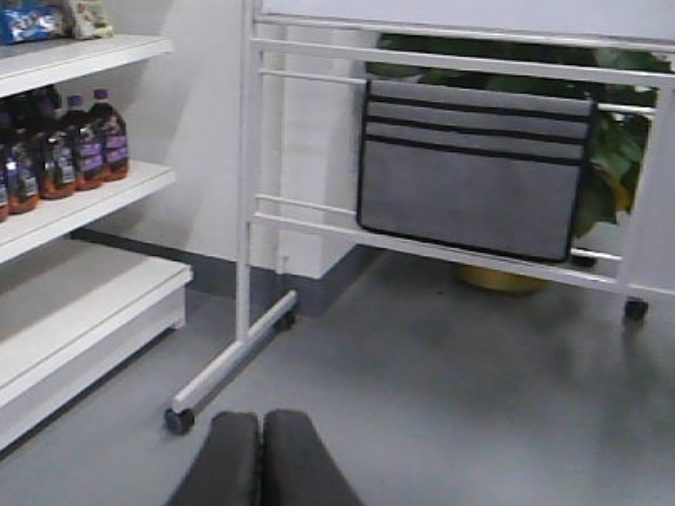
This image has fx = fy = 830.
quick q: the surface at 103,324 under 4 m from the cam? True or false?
true
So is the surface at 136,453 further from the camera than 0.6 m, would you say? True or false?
true
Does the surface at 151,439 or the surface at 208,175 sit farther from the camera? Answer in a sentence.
Of the surface at 151,439 and the surface at 208,175, the one with the larger depth is the surface at 208,175.
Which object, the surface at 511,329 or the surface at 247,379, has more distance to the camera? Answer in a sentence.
Of the surface at 511,329 and the surface at 247,379, the camera is farther from the surface at 511,329.
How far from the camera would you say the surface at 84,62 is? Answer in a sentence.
The surface at 84,62 lies at roughly 1.62 m from the camera.
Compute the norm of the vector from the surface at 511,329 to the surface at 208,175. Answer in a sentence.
Measured point to point, the surface at 511,329 and the surface at 208,175 are 0.90 m apart.
